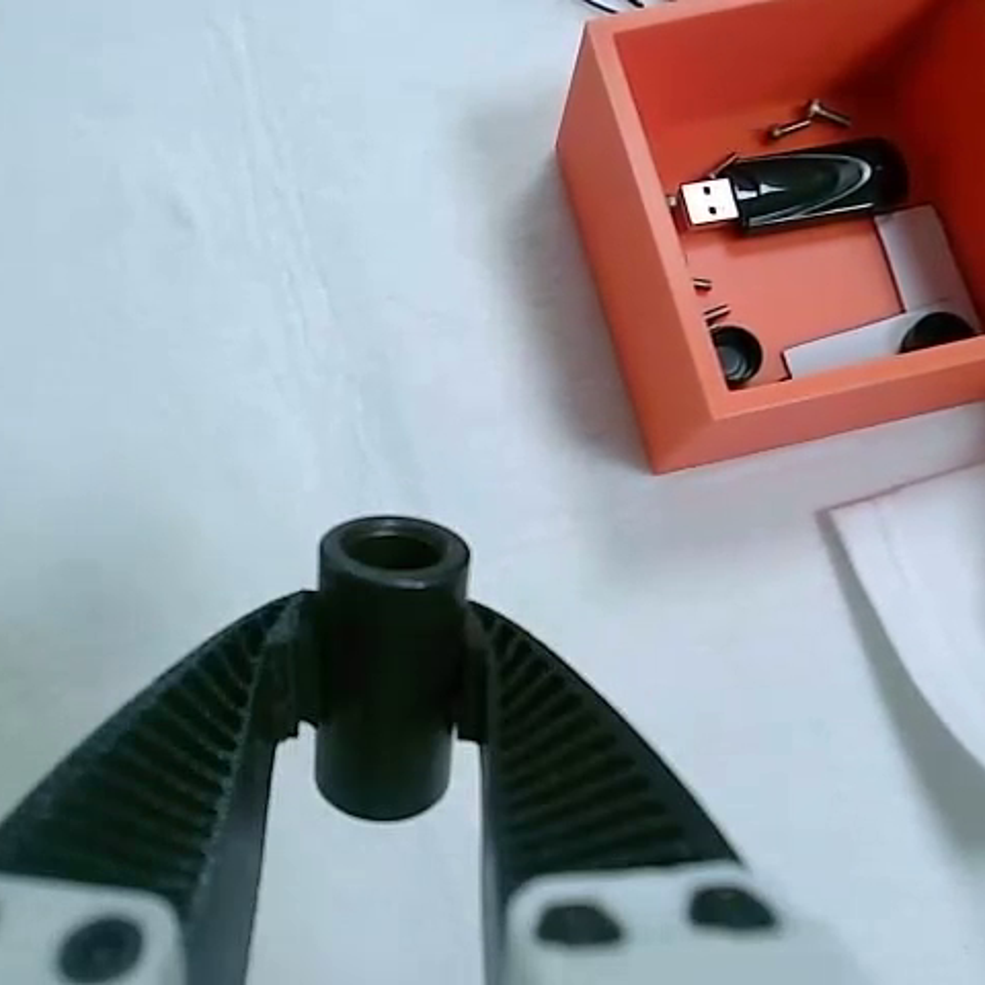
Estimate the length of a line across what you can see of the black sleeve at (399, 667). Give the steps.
Real size ~ 4.7 cm
Opposite edges: (392, 822), (407, 517)
Size in the image = sqrt((407 - 392)**2 + (822 - 517)**2) = 305 px
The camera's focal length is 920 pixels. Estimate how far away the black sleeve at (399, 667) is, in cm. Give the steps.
Distance from the camera = focal length * real size / size in the image = 920 * 4.7 / 305 = 14.2 cm
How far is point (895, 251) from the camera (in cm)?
25.0
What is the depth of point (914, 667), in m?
0.226
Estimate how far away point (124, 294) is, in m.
0.256
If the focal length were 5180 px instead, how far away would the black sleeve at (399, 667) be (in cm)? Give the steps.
Distance from the camera = focal length * real size / size in the image = 5180 * 4.7 / 305 = 79.8 cm
